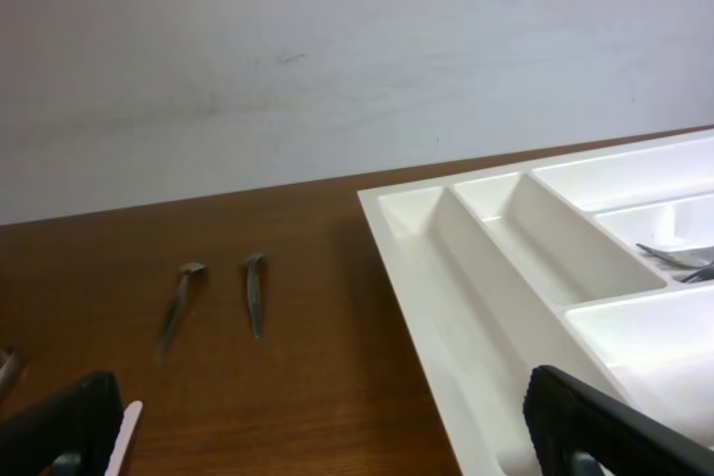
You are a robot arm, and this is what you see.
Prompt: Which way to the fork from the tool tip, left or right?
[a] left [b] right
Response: [b] right

